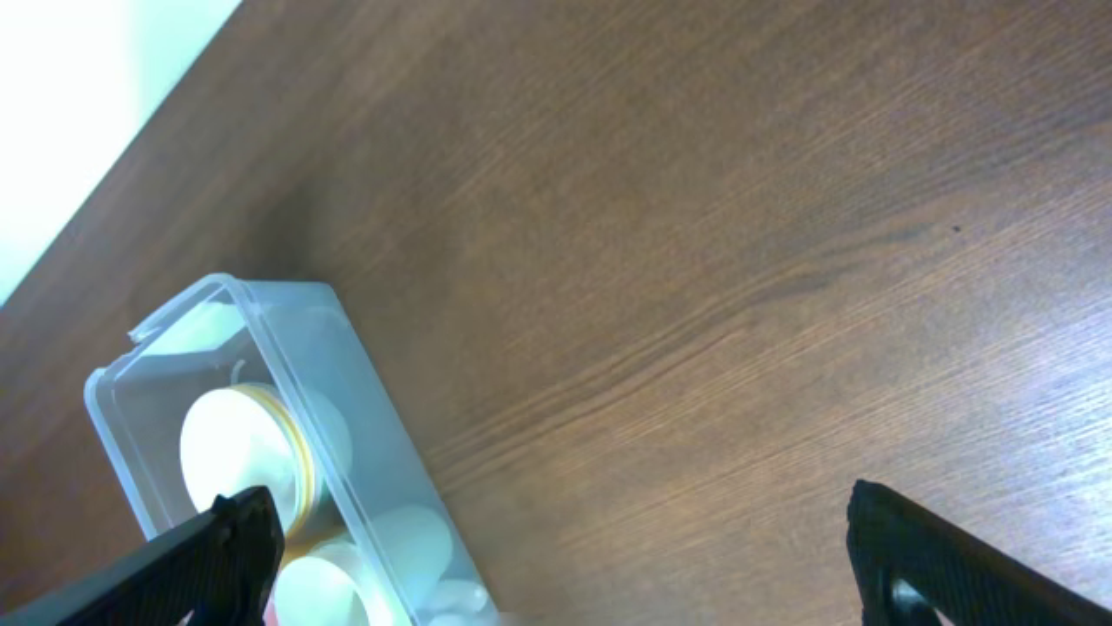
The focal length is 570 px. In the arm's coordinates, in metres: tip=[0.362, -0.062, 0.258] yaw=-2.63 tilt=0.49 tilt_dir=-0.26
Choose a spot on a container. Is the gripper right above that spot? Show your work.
Container: at (264, 319)
Where the gripper would land: (710, 331)
Gap right in the image ≈ -0.267 m
Gap up in the image ≈ 0.004 m
Image right, in the arm's axes = (cos(yaw), sin(yaw)) = (cos(-2.63), sin(-2.63)) = (-0.872, -0.490)
Image up, in the arm's axes = (-sin(yaw), cos(yaw)) = (0.490, -0.872)
Move = gap right × image right + gap up × image up = -0.267 × (-0.872, -0.490) + 0.004 × (0.490, -0.872) = (0.235, 0.127) m
New position = tip + move = (0.362, -0.062) + (0.235, 0.127) = (0.597, 0.065) m
Length of the move = √(0.235² + 0.127²) = 0.267 m
Lined up (within 0.02 m)? 0.267 ≥ 0.02, so no
